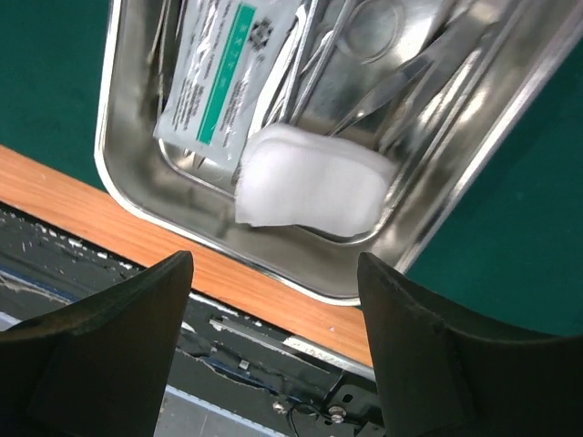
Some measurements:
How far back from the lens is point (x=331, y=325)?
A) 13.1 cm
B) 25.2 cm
B)
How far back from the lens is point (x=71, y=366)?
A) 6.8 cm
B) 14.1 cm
A)
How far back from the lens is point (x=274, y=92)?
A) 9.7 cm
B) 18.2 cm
B)
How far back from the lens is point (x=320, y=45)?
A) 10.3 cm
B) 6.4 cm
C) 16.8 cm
C)
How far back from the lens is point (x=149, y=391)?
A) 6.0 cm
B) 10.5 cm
B)
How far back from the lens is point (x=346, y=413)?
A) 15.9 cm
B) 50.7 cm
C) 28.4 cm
C)
